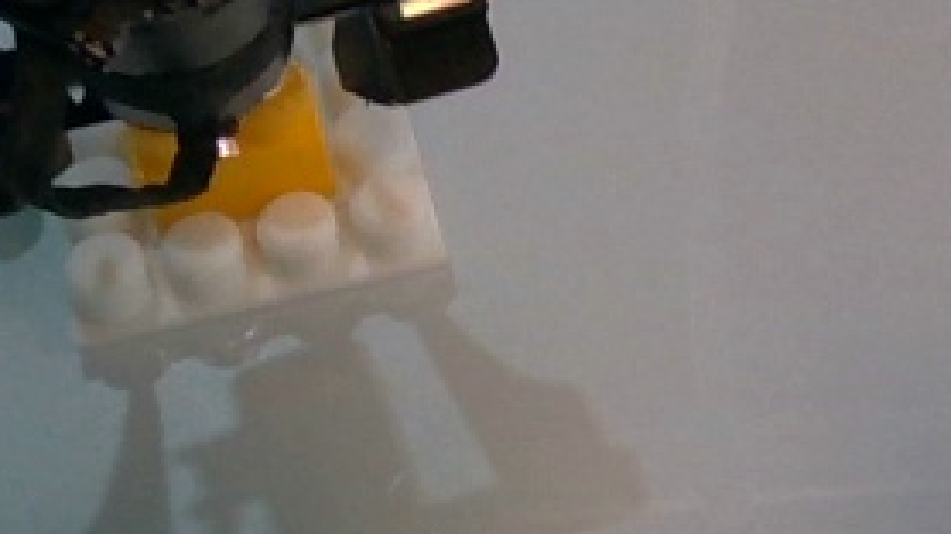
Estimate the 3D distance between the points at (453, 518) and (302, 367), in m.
0.070
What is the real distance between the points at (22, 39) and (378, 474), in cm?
26.1
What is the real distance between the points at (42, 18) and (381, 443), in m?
0.264
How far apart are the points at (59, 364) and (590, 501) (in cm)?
18.9
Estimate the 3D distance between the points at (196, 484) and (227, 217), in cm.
8.8
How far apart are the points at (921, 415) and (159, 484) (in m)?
0.256
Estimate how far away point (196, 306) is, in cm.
44.7
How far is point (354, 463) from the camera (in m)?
0.452
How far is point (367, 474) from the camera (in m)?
0.451
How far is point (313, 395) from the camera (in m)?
0.456
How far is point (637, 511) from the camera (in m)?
0.433
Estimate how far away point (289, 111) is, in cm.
44.1
